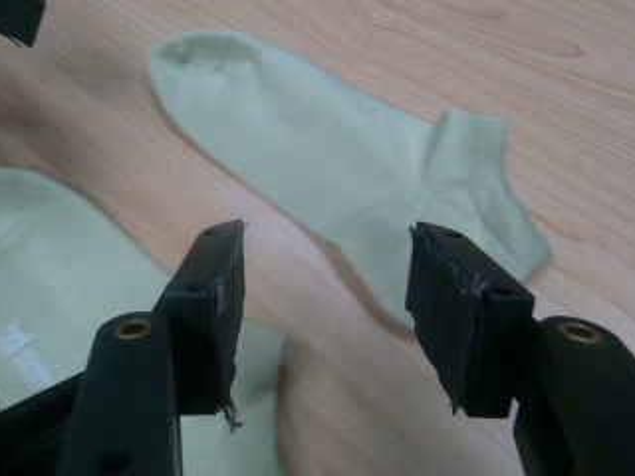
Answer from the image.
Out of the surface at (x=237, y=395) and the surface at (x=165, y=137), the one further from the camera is the surface at (x=165, y=137).
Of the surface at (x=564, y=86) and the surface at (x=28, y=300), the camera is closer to the surface at (x=28, y=300).
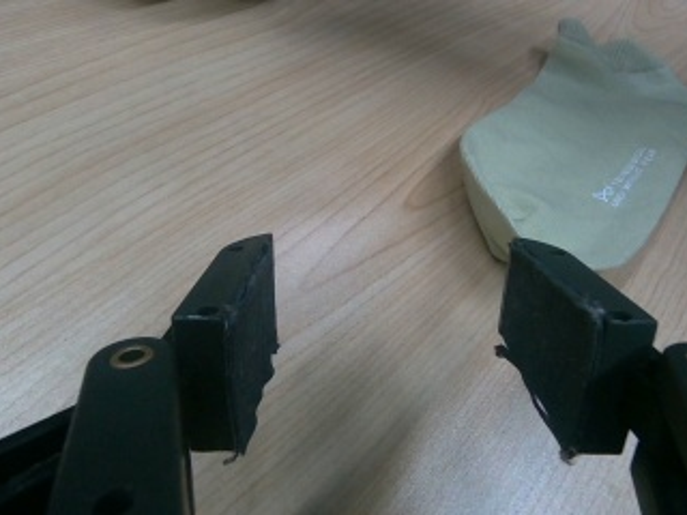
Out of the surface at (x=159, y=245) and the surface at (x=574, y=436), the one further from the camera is the surface at (x=159, y=245).
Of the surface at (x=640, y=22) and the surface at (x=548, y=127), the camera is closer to the surface at (x=548, y=127).
